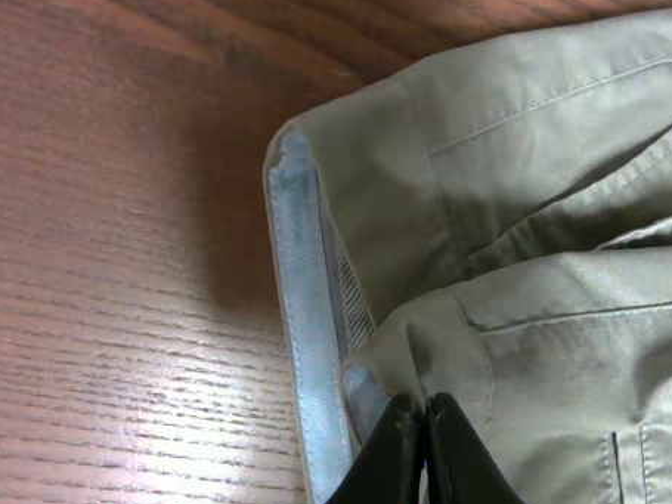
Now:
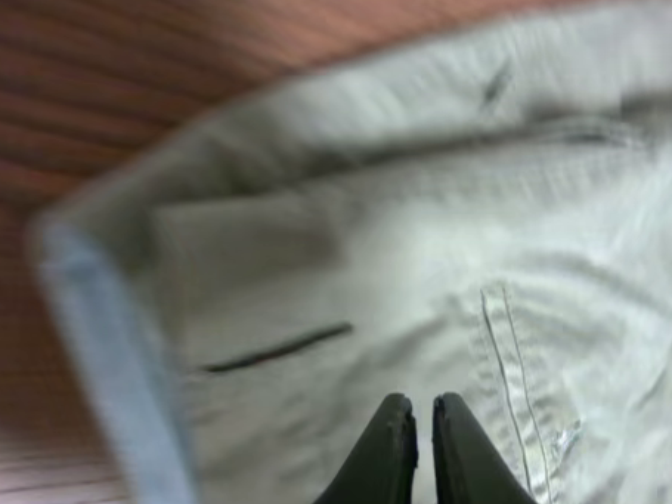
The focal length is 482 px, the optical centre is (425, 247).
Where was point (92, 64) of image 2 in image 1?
out of view
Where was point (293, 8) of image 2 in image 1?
out of view
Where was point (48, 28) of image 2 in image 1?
out of view
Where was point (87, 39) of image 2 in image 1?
out of view
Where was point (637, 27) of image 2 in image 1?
out of view
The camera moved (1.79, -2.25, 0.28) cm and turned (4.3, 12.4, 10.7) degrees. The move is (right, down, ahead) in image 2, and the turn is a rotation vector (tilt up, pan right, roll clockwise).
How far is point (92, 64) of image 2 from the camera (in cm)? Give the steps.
Same point in image 1: out of view, so can't triangulate
Depth ≈ 14.3 cm
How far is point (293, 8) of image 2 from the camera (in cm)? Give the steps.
Same point in image 1: out of view, so can't triangulate
Depth ≈ 17.7 cm
